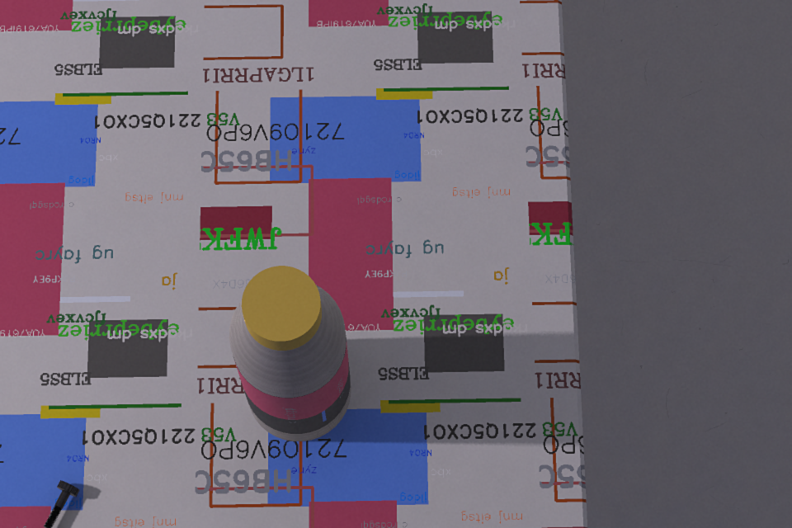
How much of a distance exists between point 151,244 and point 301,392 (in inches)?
5.73

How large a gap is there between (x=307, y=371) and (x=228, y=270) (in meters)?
0.132

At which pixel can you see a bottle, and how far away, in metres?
(291, 354), 0.709 metres

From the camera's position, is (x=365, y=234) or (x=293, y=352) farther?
(x=365, y=234)

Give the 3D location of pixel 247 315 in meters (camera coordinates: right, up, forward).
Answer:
(-0.056, -0.019, 0.693)

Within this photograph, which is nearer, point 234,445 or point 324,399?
point 324,399

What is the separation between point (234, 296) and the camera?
835 millimetres

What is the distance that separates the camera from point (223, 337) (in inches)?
32.62

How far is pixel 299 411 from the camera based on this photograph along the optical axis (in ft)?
2.497

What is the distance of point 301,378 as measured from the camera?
2.368 ft

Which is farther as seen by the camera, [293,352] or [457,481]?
[457,481]

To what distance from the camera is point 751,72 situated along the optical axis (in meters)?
1.559

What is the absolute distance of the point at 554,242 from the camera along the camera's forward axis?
84.3 centimetres

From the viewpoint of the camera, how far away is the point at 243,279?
0.837m

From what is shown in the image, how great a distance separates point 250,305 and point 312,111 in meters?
0.191

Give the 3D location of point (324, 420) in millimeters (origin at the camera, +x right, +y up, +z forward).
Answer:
(-31, -67, 791)

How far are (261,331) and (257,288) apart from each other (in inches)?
0.67

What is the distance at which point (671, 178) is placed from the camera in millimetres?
1528
